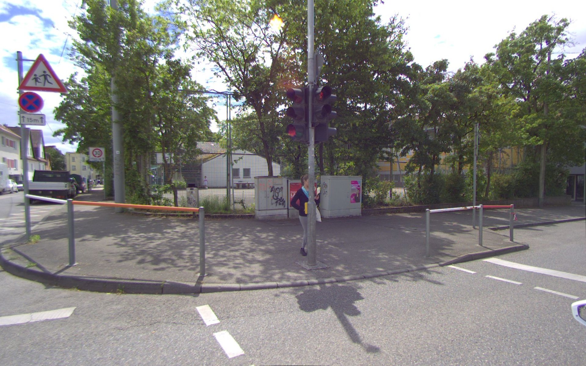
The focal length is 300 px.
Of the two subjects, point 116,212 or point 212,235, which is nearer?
point 212,235

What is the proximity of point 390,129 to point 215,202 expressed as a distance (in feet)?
26.1

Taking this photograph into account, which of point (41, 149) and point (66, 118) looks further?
point (41, 149)

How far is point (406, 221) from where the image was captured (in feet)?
33.1

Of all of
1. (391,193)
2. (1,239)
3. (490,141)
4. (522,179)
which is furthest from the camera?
(522,179)

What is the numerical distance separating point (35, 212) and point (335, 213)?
11.9 metres

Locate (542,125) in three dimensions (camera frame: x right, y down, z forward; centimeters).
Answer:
(1741, -407, 2116)

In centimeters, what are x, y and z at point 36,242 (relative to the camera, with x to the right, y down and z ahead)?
(-500, 106, 580)

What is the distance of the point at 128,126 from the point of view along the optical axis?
9917 millimetres

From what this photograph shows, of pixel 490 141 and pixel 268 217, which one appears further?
pixel 490 141

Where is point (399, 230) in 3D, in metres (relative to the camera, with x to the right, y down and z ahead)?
(2.92, 1.22, 8.40)

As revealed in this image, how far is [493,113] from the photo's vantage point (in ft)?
53.6

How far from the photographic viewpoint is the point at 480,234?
8275mm

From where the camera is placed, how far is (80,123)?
79.4 ft

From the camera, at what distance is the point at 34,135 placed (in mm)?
65678

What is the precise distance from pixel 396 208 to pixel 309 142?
32.6 feet

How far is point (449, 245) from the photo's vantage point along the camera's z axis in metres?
6.70

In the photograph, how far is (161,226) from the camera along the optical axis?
747 cm

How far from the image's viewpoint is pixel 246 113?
10894mm

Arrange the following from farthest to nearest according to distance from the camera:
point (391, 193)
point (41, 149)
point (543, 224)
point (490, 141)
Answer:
point (41, 149), point (490, 141), point (391, 193), point (543, 224)

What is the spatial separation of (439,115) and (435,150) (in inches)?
76.4

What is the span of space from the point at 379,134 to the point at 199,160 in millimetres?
28136

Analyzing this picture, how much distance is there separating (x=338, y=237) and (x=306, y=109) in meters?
3.43
